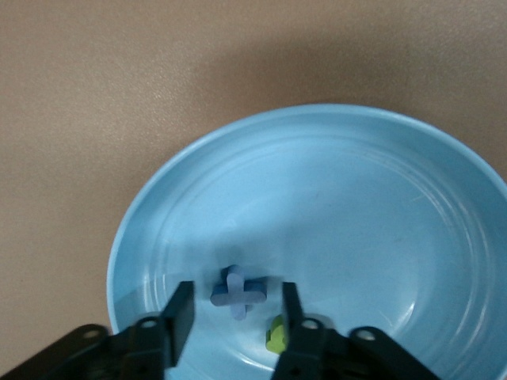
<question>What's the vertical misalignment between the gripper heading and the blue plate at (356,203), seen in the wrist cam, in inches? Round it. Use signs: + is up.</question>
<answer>+2</answer>
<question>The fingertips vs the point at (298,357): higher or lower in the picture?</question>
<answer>higher</answer>
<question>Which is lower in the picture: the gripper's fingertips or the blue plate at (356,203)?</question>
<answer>the gripper's fingertips</answer>
